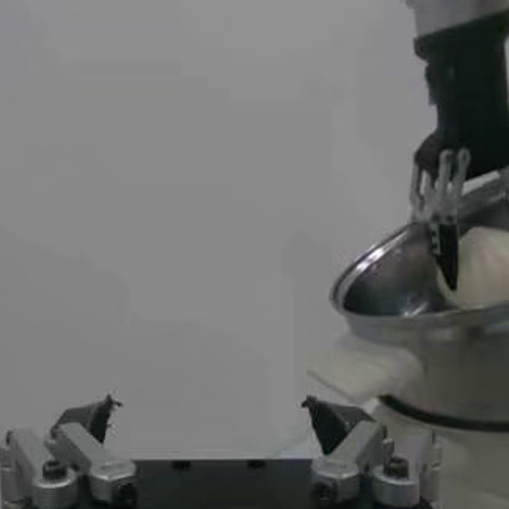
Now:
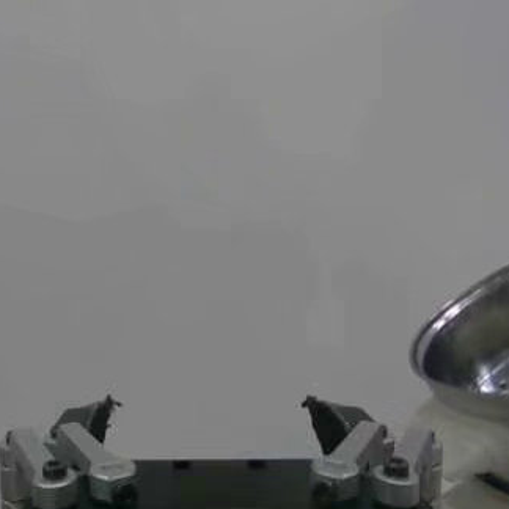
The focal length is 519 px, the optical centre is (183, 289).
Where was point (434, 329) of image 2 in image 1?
[358, 270]
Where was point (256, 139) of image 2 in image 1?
[193, 83]
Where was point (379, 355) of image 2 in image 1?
[312, 305]
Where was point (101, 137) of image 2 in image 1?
[31, 76]
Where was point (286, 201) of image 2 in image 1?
[223, 149]
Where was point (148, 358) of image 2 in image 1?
[82, 308]
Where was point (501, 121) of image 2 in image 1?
hidden
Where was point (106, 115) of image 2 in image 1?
[35, 52]
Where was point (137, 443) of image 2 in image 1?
[71, 394]
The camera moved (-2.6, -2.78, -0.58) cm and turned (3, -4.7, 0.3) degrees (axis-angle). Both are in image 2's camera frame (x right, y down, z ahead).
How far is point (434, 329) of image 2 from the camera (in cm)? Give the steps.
Match in image 1: (358, 270)
Lens distortion: small
Without the rotation = (358, 270) rotated by (-3, 4.7, -0.3) degrees = (407, 296)
Disparity in y = 296 - 329 = -33 px
Pixels from centre = 296 - 289 = 7 px
Depth = (focal length * move down - pixels from centre * move ahead) / disparity = (519 * (-2.78) - 7 * (-0.58)) / (-33) = (-1442.82 - (-4.06)) / (-33) = -1438.76 / (-33) = 43.6 cm
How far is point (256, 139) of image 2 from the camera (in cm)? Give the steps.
Match in image 1: (193, 83)
Lens distortion: small
Without the rotation = (193, 83) rotated by (-3, 4.7, -0.3) degrees = (234, 113)
Disparity in y = 113 - 139 = -26 px
Pixels from centre = 113 - 289 = -176 px
Depth = (focal length * move down - pixels from centre * move ahead) / disparity = (519 * (-2.78) - (-176) * (-0.58)) / (-26) = (-1442.82 - 102.08) / (-26) = -1544.9 / (-26) = 59.4 cm
